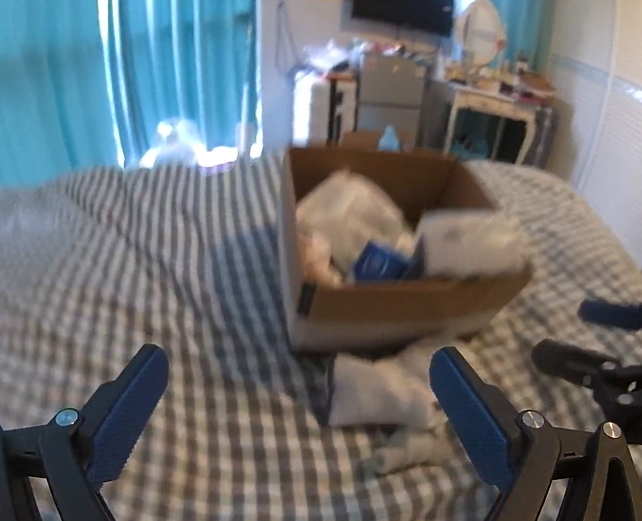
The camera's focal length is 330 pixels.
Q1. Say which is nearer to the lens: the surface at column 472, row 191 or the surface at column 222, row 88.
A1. The surface at column 472, row 191.

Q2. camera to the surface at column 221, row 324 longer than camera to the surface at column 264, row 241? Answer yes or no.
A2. No.

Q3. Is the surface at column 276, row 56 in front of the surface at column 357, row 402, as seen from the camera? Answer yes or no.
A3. No.

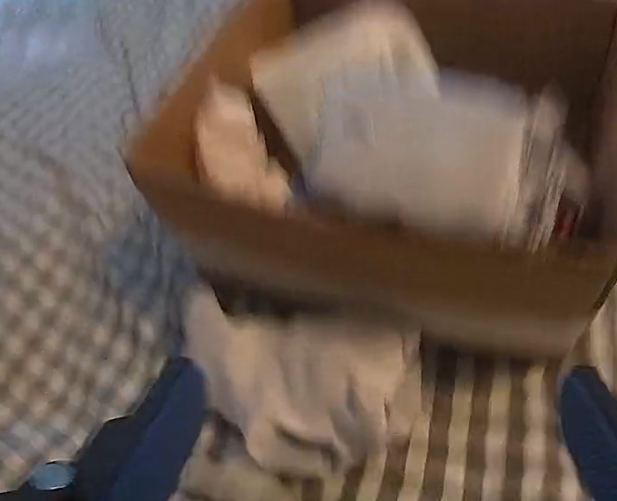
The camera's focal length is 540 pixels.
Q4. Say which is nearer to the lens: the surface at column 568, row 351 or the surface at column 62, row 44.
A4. The surface at column 568, row 351.

